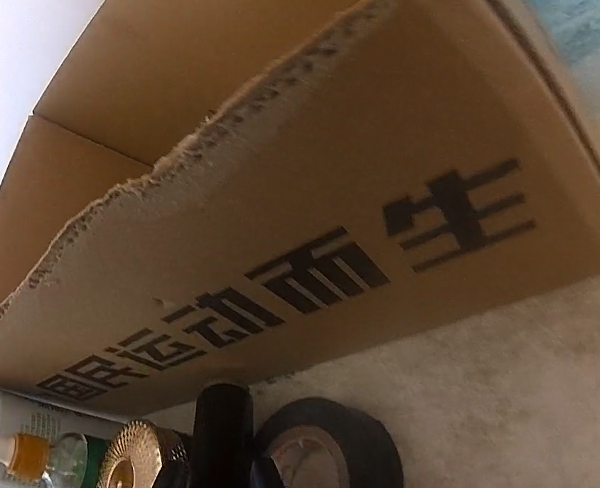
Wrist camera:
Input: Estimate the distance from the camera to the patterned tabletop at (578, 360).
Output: roughly 12.6cm
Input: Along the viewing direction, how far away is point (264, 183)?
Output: roughly 9.8cm
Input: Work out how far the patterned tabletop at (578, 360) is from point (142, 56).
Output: roughly 29.5cm
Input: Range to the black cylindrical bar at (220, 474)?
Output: roughly 12.4cm
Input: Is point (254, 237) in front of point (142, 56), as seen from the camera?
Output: yep
